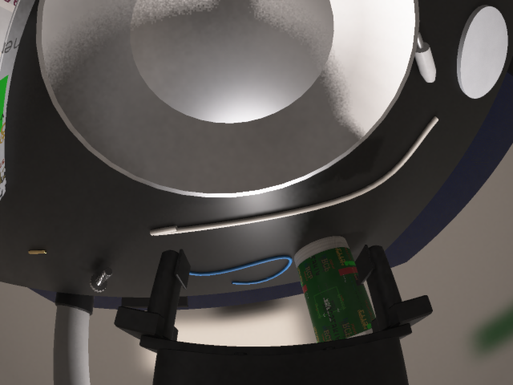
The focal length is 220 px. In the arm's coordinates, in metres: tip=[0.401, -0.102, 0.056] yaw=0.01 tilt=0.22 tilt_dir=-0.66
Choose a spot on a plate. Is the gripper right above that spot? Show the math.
Plate: pixel (224, 84)
Spot straight below the gripper: (258, 190)
Offset right in the picture ≈ -0.016 m
Offset up in the picture ≈ 0.080 m
Picture right, in the arm's axes = (cos(yaw), sin(yaw)) = (cos(0.01), sin(0.01)) = (1.000, 0.010)
Picture up, in the arm's axes = (-sin(yaw), cos(yaw)) = (-0.010, 1.000)
Move = offset right * picture right + offset up * picture up = -0.016 * (1.000, 0.010) + 0.080 * (-0.010, 1.000) = (-0.017, 0.080) m
New position = tip + move = (0.401, -0.102) + (-0.017, 0.080) = (0.384, -0.022) m
Distance to move = sqrt((-0.017)^2 + 0.080^2) = 0.082 m
Lined up (within 0.02 m)? 0.082 >= 0.02, so no
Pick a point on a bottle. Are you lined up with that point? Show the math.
Bottle: pixel (333, 290)
Spot straight below the gripper: (258, 190)
Offset right in the picture ≈ 0.065 m
Offset up in the picture ≈ -0.099 m
Picture right, in the arm's axes = (cos(yaw), sin(yaw)) = (cos(0.01), sin(0.01)) = (1.000, 0.010)
Picture up, in the arm's axes = (-sin(yaw), cos(yaw)) = (-0.010, 1.000)
Move = offset right * picture right + offset up * picture up = 0.065 * (1.000, 0.010) + (-0.099) * (-0.010, 1.000) = (0.066, -0.098) m
New position = tip + move = (0.401, -0.102) + (0.066, -0.098) = (0.467, -0.200) m
Distance to move = sqrt(0.066^2 + (-0.098)^2) = 0.118 m
Lined up (within 0.02 m)? 0.118 >= 0.02, so no
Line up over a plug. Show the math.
Plug: pixel (425, 60)
Spot straight below the gripper: (258, 190)
Offset right in the picture ≈ 0.095 m
Offset up in the picture ≈ 0.102 m
Picture right, in the arm's axes = (cos(yaw), sin(yaw)) = (cos(0.01), sin(0.01)) = (1.000, 0.010)
Picture up, in the arm's axes = (-sin(yaw), cos(yaw)) = (-0.010, 1.000)
Move = offset right * picture right + offset up * picture up = 0.095 * (1.000, 0.010) + 0.102 * (-0.010, 1.000) = (0.094, 0.103) m
New position = tip + move = (0.401, -0.102) + (0.094, 0.103) = (0.495, 0.001) m
Distance to move = sqrt(0.094^2 + 0.103^2) = 0.139 m
Lined up before the move (within 0.02 m)? 0.139 >= 0.02, so no
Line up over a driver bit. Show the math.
Driver bit: pixel (38, 251)
Spot straight below the gripper: (258, 190)
Offset right in the picture ≈ -0.264 m
Offset up in the picture ≈ -0.048 m
Picture right, in the arm's axes = (cos(yaw), sin(yaw)) = (cos(0.01), sin(0.01)) = (1.000, 0.010)
Picture up, in the arm's axes = (-sin(yaw), cos(yaw)) = (-0.010, 1.000)
Move = offset right * picture right + offset up * picture up = -0.264 * (1.000, 0.010) + (-0.048) * (-0.010, 1.000) = (-0.264, -0.051) m
New position = tip + move = (0.401, -0.102) + (-0.264, -0.051) = (0.137, -0.153) m
Distance to move = sqrt((-0.264)^2 + (-0.051)^2) = 0.269 m
Lined up before the move (within 0.02 m)? 0.269 >= 0.02, so no
